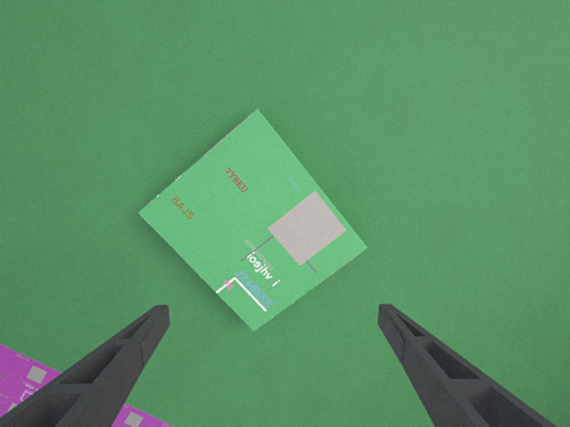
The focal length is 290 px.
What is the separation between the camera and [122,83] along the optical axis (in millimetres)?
264

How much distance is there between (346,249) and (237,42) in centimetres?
21.5

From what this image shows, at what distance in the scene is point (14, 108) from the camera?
0.875 feet

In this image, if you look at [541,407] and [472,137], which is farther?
[541,407]

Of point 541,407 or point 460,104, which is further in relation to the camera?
point 541,407

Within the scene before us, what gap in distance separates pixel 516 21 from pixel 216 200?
0.314 meters

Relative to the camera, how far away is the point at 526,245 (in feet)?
1.024

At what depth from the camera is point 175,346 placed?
332 millimetres

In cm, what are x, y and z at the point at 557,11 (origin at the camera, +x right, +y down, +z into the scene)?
(24.4, -18.1, 25.8)

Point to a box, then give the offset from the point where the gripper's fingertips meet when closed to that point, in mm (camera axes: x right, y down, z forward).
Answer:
[253,223], offset (-26, -30, 158)

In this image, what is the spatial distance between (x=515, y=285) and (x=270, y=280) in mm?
275

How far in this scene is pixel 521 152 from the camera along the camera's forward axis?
0.288 metres

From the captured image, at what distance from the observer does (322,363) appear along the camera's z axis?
34.2 cm

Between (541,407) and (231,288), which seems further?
(541,407)

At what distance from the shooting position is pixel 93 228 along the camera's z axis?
29.6 centimetres

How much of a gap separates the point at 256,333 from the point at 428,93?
30.7 cm

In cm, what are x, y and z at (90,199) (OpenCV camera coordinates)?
(-19.5, -1.4, 28.9)

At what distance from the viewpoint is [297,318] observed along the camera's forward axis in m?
0.327
